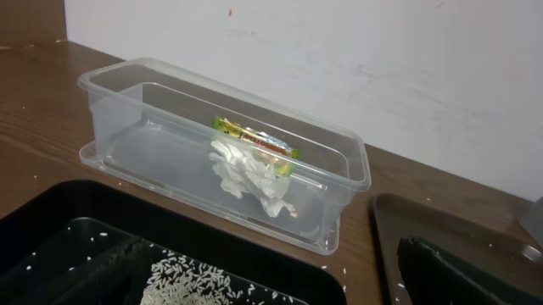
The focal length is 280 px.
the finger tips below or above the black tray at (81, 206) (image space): below
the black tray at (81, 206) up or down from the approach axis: down
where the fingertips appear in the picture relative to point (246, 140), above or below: below
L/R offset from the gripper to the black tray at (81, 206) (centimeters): 18.1 to the left
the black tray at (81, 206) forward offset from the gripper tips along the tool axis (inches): 5.5
